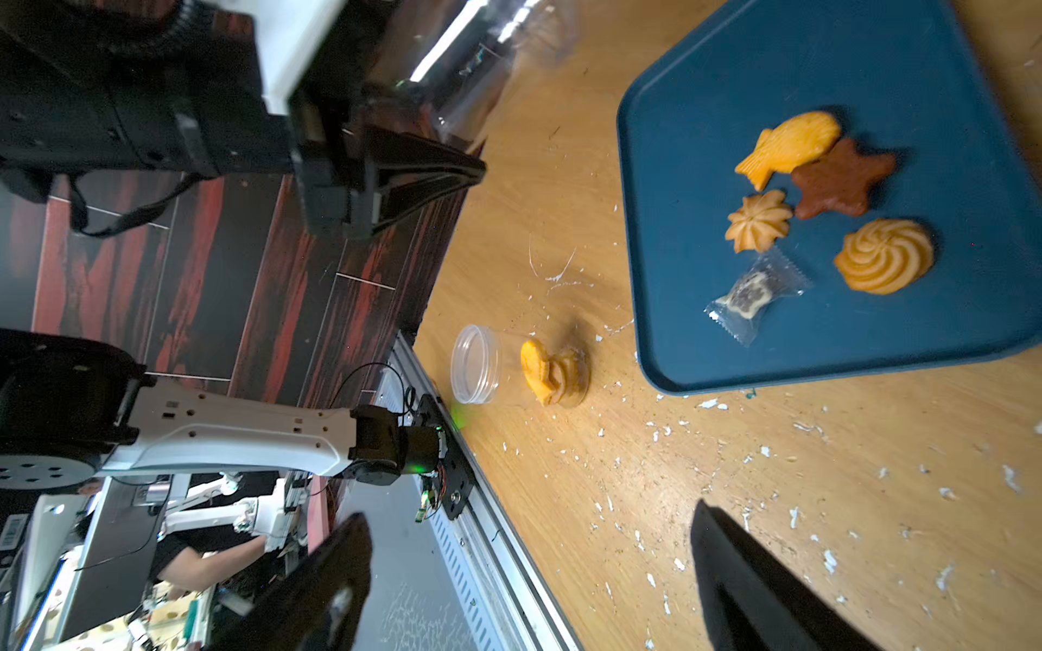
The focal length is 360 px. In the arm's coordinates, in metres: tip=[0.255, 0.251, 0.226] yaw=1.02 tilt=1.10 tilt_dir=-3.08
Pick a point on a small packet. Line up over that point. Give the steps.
Small packet: at (772, 279)
Going straight down, the gripper lands at: (784, 496)
Offset right in the image ≈ 0.023 m, ignoring height (the point only appears left of the landing spot because of the viewpoint)
Offset up in the image ≈ 0.129 m
Image right, in the arm's axes = (cos(yaw), sin(yaw)) = (cos(1.02), sin(1.02)) = (0.523, 0.852)
Image up, in the arm's axes = (-sin(yaw), cos(yaw)) = (-0.852, 0.523)
Move = offset right · image right + offset up · image up = 0.023 · (0.523, 0.852) + 0.129 · (-0.852, 0.523) = (-0.098, 0.087) m
Goal = tip + move = (0.255, 0.251) + (-0.098, 0.087) = (0.157, 0.338) m
Distance to move = √((-0.098)² + 0.087²) = 0.131 m
Lined up before moving (within 0.02 m)? 0.131 ≥ 0.02, so no
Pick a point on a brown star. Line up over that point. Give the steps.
Brown star: at (837, 179)
Going straight down, the gripper lands at: (784, 496)
Offset right in the image ≈ 0.070 m
Offset up in the image ≈ 0.172 m
Image right, in the arm's axes = (cos(yaw), sin(yaw)) = (cos(1.02), sin(1.02)) = (0.523, 0.852)
Image up, in the arm's axes = (-sin(yaw), cos(yaw)) = (-0.852, 0.523)
Move = offset right · image right + offset up · image up = 0.070 · (0.523, 0.852) + 0.172 · (-0.852, 0.523) = (-0.110, 0.150) m
Goal = tip + move = (0.255, 0.251) + (-0.110, 0.150) = (0.145, 0.401) m
Distance to move = √((-0.110)² + 0.150²) = 0.186 m
Lined up before moving (within 0.02 m)? 0.186 ≥ 0.02, so no
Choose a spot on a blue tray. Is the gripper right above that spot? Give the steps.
Blue tray: at (877, 62)
Going straight down, the gripper lands at: (784, 496)
Offset right in the image ≈ 0.105 m
Offset up in the image ≈ 0.245 m
Image right, in the arm's axes = (cos(yaw), sin(yaw)) = (cos(1.02), sin(1.02)) = (0.523, 0.852)
Image up, in the arm's axes = (-sin(yaw), cos(yaw)) = (-0.852, 0.523)
Move = offset right · image right + offset up · image up = 0.105 · (0.523, 0.852) + 0.245 · (-0.852, 0.523) = (-0.154, 0.218) m
Goal = tip + move = (0.255, 0.251) + (-0.154, 0.218) = (0.101, 0.469) m
Distance to move = √((-0.154)² + 0.218²) = 0.267 m
Lined up (within 0.02 m)? 0.267 ≥ 0.02, so no
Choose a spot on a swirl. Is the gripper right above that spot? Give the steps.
Swirl: at (884, 259)
Going straight down, the gripper lands at: (784, 496)
Offset right in the image ≈ 0.078 m
Offset up in the image ≈ 0.119 m
Image right, in the arm's axes = (cos(yaw), sin(yaw)) = (cos(1.02), sin(1.02)) = (0.523, 0.852)
Image up, in the arm's axes = (-sin(yaw), cos(yaw)) = (-0.852, 0.523)
Move = offset right · image right + offset up · image up = 0.078 · (0.523, 0.852) + 0.119 · (-0.852, 0.523) = (-0.061, 0.129) m
Goal = tip + move = (0.255, 0.251) + (-0.061, 0.129) = (0.194, 0.380) m
Distance to move = √((-0.061)² + 0.129²) = 0.143 m
Lined up (within 0.02 m)? 0.143 ≥ 0.02, so no
